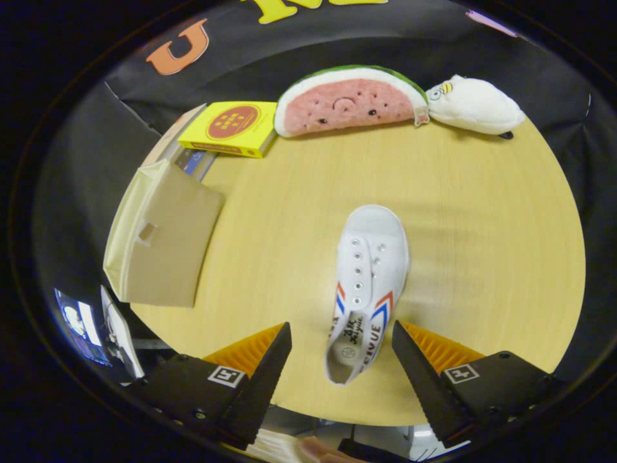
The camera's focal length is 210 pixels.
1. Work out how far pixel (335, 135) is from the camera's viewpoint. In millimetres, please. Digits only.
370
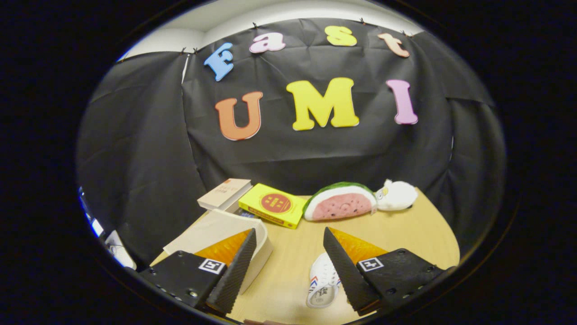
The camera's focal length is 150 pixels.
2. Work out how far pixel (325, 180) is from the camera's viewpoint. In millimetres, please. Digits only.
772
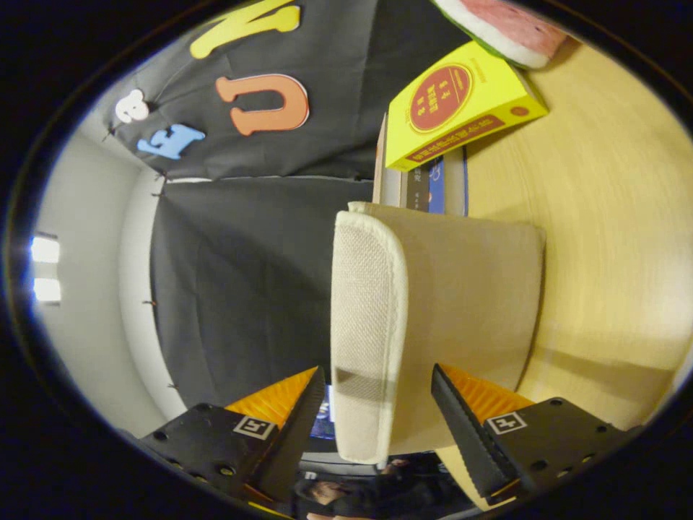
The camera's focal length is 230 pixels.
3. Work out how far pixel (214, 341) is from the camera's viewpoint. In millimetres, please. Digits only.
976
